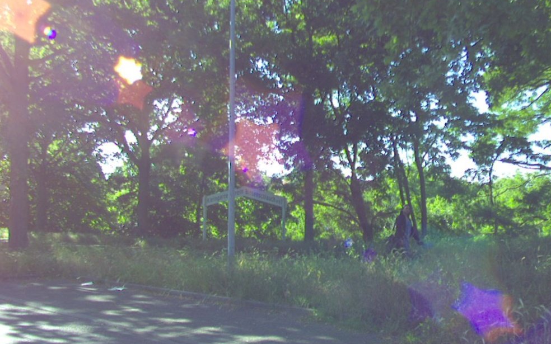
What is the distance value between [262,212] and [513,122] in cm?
1225

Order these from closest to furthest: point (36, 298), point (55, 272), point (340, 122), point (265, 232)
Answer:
1. point (36, 298)
2. point (55, 272)
3. point (340, 122)
4. point (265, 232)

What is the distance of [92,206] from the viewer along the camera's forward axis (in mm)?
34253

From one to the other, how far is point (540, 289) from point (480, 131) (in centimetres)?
1835

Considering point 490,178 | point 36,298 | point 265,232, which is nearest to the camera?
point 36,298

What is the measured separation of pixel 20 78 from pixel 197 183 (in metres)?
12.5

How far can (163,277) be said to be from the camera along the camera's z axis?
11.4m

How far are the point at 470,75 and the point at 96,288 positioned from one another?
29.1ft

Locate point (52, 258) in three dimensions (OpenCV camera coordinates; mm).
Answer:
(-5567, 2105, 14110)

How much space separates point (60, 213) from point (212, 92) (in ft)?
47.4

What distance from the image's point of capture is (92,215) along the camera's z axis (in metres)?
37.3

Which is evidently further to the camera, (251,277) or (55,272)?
(55,272)

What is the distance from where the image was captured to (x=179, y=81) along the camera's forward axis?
13286mm

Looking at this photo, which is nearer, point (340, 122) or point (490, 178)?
point (340, 122)

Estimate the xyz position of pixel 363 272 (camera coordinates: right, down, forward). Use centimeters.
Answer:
(130, 145, 818)

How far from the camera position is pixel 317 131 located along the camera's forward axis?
14675mm

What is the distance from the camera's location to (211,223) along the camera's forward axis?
27281 mm

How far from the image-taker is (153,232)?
92.0 feet

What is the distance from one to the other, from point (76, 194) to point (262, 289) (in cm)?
2849

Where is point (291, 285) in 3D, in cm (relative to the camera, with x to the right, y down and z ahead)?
(25, 173, 868)

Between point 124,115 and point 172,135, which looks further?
point 172,135

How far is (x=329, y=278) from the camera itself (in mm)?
9051

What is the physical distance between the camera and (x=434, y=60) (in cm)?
464
